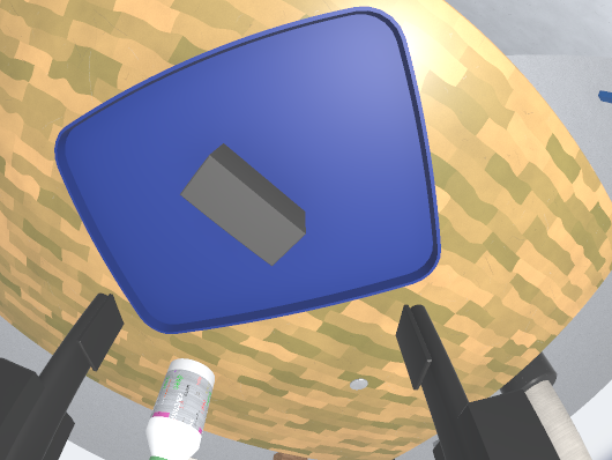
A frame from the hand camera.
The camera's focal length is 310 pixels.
- Estimate the real-world distance between the bottle at pixel [178, 417] and the tray at pixel [297, 133].
A. 258 mm B. 133 mm
- A
- Say the depth of the tray at pixel [297, 133].
A. 94 mm B. 187 mm
- B
- How far does the camera sit from the box at pixel [246, 205]?
A. 418 mm B. 653 mm C. 172 mm D. 268 mm
- C
- The bottle at pixel [178, 417] closer than 90 mm to the lens?
A. Yes B. No
- B
- Which one is farther, camera-wise: the surface at [360, 75] or the coin at pixel [358, 384]?
A. the surface at [360, 75] B. the coin at pixel [358, 384]
- B
- Ranking the surface at [237, 314] and the surface at [74, 20] by distance from the camera, which comes out farther?
A. the surface at [74, 20] B. the surface at [237, 314]
- B
- What is the distance between the box at pixel [246, 205] and the coin at pixel [358, 384], measured point to point?
A. 112 mm B. 359 mm C. 244 mm D. 165 mm
- C
